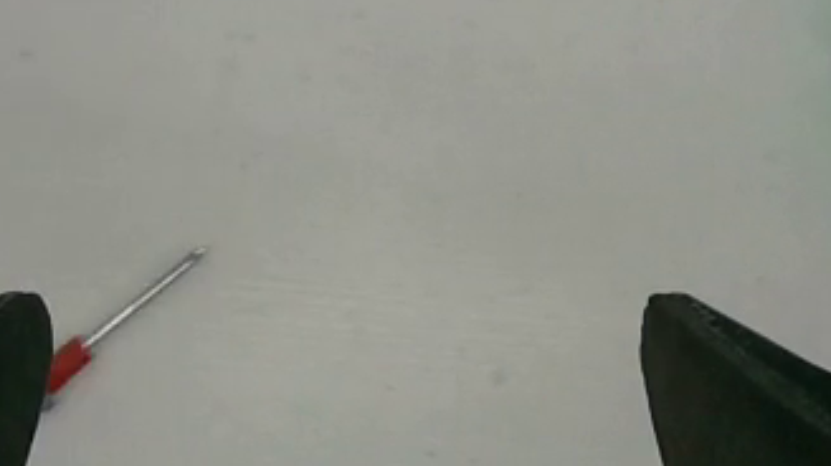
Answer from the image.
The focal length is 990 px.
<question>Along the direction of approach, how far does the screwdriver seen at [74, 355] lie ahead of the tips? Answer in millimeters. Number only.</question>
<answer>112</answer>
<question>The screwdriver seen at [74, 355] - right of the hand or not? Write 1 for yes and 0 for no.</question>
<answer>0</answer>
